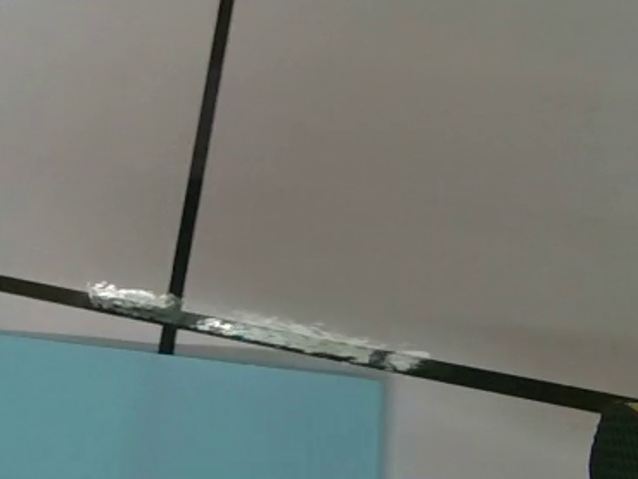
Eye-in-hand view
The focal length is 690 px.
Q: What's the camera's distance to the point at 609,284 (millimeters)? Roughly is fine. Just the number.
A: 136
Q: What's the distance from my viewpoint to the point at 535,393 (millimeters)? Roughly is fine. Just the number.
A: 137
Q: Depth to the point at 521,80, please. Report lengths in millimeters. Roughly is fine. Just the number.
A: 142
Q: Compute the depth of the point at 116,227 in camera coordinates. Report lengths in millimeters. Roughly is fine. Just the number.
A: 158
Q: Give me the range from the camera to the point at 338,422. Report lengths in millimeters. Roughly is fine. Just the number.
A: 144
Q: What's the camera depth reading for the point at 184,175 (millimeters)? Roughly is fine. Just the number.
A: 155
